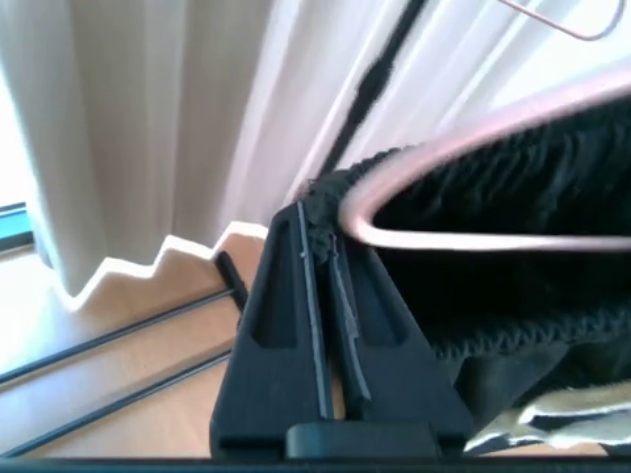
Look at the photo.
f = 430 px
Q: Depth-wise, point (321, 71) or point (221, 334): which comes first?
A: It's point (321, 71).
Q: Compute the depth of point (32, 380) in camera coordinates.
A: It's 965 millimetres away.
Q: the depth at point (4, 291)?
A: Somewhere near 1056 millimetres.
